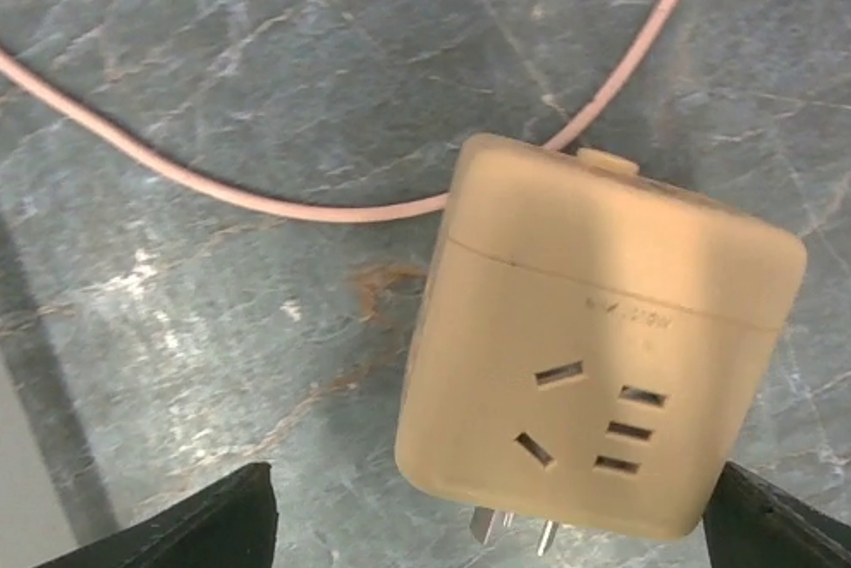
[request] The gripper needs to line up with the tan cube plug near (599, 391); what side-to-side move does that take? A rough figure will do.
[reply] Right: 0.02 m.
